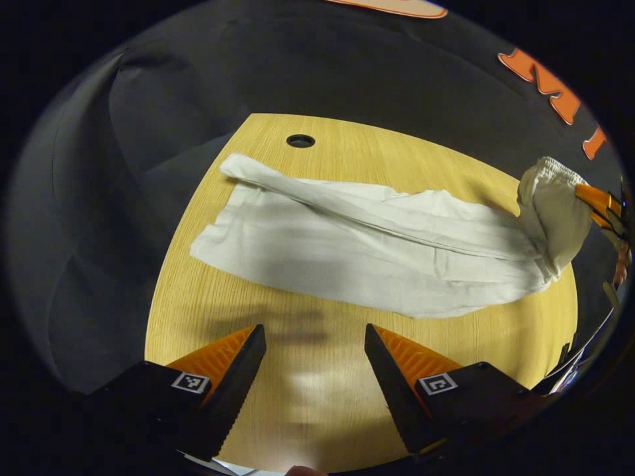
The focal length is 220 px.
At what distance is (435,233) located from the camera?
9.72 inches

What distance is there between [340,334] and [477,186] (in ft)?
1.556

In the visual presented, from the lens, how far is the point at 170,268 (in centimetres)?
18.9

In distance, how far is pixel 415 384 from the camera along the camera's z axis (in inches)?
2.53

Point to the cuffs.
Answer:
(209,244)

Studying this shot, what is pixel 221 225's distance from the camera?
21.7 centimetres

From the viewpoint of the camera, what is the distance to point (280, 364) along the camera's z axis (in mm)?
156

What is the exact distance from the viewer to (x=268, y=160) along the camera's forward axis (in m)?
0.306

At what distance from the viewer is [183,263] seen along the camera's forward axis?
19.5cm

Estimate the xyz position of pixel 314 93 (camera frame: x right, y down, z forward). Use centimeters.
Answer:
(-0.5, -32.7, 32.9)

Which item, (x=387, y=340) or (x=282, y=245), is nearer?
(x=387, y=340)

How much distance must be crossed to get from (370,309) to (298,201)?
0.152 meters

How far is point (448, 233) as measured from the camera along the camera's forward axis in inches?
10.15

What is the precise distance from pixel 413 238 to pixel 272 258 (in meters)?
0.163

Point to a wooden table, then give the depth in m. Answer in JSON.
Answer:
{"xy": [315, 397], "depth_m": 0.142}

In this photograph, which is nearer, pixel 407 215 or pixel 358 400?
pixel 358 400

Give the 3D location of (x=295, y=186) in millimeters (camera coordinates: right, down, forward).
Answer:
(-24, -64, 226)

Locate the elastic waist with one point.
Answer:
(560, 172)

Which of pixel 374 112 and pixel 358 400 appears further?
pixel 374 112

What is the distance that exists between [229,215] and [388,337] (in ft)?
0.680
